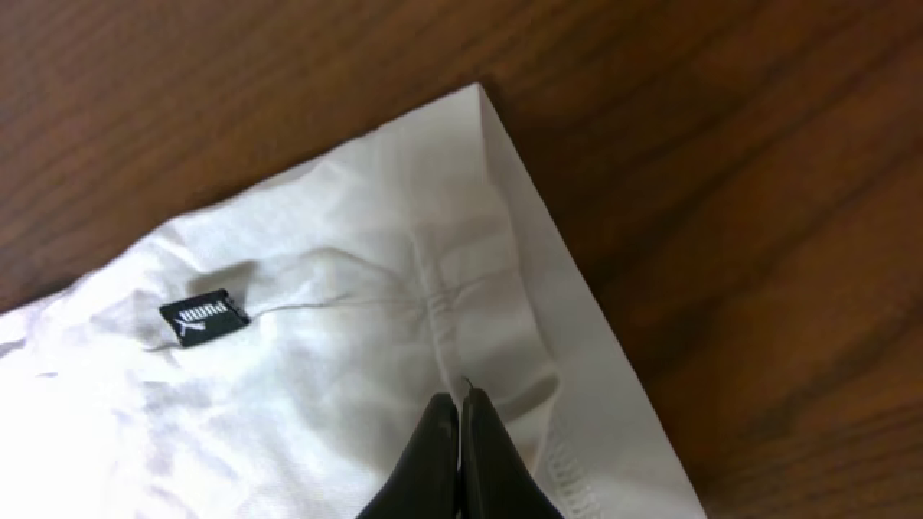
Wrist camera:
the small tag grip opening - 16mm
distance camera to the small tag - 111mm
